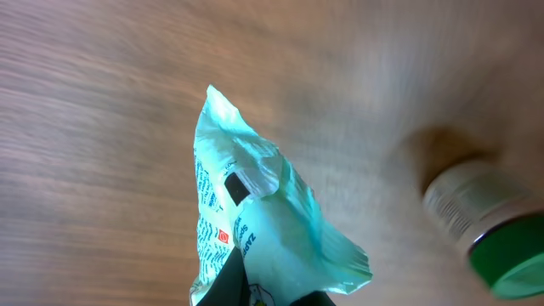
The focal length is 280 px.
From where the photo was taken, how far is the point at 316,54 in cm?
16.0

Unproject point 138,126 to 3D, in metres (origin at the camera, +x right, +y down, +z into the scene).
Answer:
(-0.083, -0.016, 0.174)

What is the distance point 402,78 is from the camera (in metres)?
0.176

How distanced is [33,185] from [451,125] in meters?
0.303

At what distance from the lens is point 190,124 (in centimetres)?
17.7

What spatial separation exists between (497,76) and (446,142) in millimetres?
55

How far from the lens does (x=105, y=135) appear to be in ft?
0.573

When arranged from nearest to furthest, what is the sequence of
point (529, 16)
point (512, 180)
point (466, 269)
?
point (529, 16) → point (512, 180) → point (466, 269)

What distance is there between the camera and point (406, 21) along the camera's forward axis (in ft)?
0.510

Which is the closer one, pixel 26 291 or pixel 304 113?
pixel 304 113

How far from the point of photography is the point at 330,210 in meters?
0.241

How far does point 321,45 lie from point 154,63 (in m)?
0.095

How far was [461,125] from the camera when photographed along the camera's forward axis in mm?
204

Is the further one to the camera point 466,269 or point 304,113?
point 466,269

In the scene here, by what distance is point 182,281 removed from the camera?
0.921ft

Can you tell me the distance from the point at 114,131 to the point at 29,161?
0.206 feet

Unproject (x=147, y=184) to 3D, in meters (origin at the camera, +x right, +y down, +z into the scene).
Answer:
(-0.090, 0.024, 0.202)
